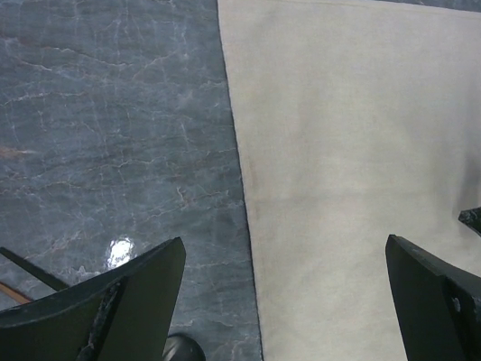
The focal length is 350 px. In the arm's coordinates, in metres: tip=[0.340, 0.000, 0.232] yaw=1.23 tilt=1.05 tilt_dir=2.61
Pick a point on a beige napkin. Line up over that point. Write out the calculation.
Beige napkin: pixel (388, 117)
Going straight down, the gripper lands at: (218, 250)
Error right in the image ≈ 0.204 m
Error up in the image ≈ 0.164 m
Image right, in the arm's axes = (cos(yaw), sin(yaw)) = (cos(1.23), sin(1.23)) = (0.334, 0.942)
Image up, in the arm's axes = (-sin(yaw), cos(yaw)) = (-0.942, 0.334)
Move = error right * image right + error up * image up = 0.204 * (0.334, 0.942) + 0.164 * (-0.942, 0.334) = (-0.086, 0.247) m
Goal = tip + move = (0.340, 0.000) + (-0.086, 0.247) = (0.254, 0.247) m
Length of the move = sqrt((-0.086)^2 + 0.247^2) = 0.262 m
Lined up already (within 0.02 m)? 0.262 >= 0.02, so no
